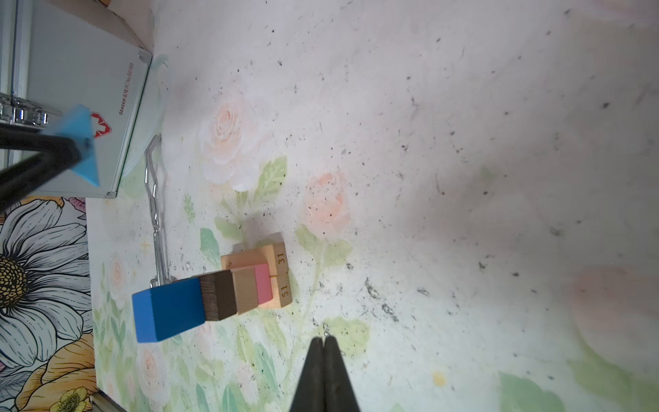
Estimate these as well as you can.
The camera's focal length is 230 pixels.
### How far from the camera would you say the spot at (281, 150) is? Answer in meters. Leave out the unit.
0.20

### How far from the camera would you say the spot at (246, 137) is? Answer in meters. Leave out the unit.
0.23

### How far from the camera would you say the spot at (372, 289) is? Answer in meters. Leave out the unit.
0.16

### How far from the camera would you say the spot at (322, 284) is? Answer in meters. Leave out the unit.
0.18

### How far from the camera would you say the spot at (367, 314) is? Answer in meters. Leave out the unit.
0.16

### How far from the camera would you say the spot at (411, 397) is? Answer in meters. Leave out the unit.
0.15

